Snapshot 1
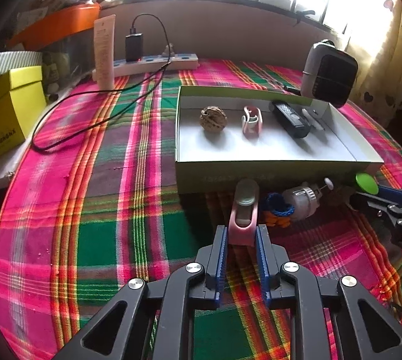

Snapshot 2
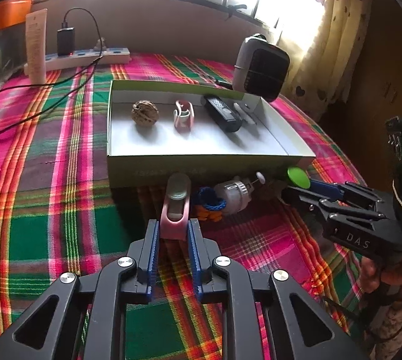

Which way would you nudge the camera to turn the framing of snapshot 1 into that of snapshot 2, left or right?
right
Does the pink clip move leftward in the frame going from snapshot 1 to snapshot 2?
yes
